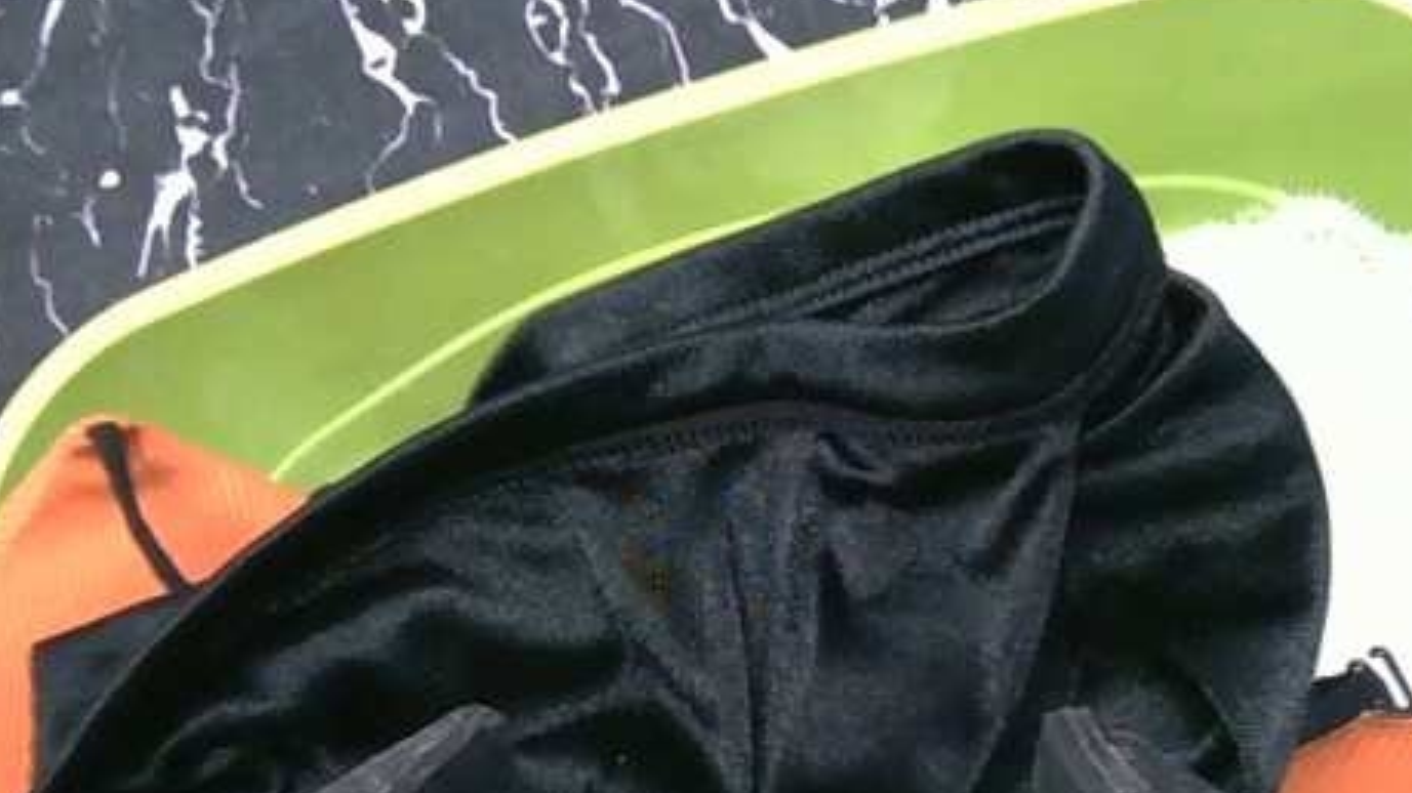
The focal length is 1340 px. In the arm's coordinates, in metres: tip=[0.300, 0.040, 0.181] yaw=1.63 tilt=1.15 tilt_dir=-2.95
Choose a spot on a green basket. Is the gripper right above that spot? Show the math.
Green basket: pixel (1272, 63)
Where the gripper would land: (820, 756)
Gap right in the picture: about 0.069 m
Gap up in the picture: about 0.141 m
Picture right, in the arm's axes = (cos(yaw), sin(yaw)) = (cos(1.63), sin(1.63)) = (-0.059, 0.998)
Picture up, in the arm's axes = (-sin(yaw), cos(yaw)) = (-0.998, -0.059)
Move = gap right * picture right + gap up * picture up = 0.069 * (-0.059, 0.998) + 0.141 * (-0.998, -0.059) = (-0.145, 0.061) m
Goal = tip + move = (0.300, 0.040) + (-0.145, 0.061) = (0.155, 0.101) m
Distance to move = sqrt((-0.145)^2 + 0.061^2) = 0.157 m
Lined up (within 0.02 m)? 0.157 >= 0.02, so no
